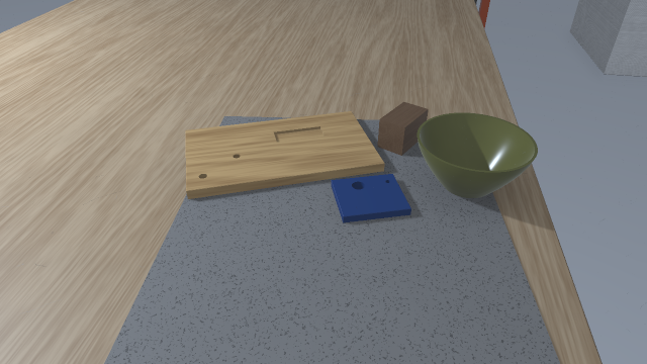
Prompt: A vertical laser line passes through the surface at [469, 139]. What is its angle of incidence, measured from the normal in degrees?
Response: 59

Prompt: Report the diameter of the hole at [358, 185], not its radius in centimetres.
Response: 1.4

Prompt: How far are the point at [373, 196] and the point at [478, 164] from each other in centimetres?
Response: 13.5

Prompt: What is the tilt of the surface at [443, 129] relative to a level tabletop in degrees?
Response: 64

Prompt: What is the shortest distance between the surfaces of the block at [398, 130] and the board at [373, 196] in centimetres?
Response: 5.1

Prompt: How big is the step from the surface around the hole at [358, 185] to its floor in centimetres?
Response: 0.6

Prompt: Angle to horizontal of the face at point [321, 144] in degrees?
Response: 0

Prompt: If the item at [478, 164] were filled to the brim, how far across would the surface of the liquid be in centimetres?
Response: 11.3

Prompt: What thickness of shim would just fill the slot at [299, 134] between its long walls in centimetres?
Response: 2.5

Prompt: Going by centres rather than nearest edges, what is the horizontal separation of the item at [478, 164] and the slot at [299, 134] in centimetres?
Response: 20.5

